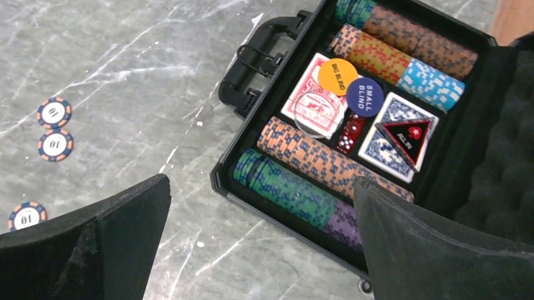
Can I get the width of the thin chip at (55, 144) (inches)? 1.6 inches.
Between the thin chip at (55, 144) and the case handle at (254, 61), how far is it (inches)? 10.2 inches.
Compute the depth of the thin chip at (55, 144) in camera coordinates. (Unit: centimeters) 37.2 centimeters.
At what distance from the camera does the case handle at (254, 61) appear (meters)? 0.388 meters.
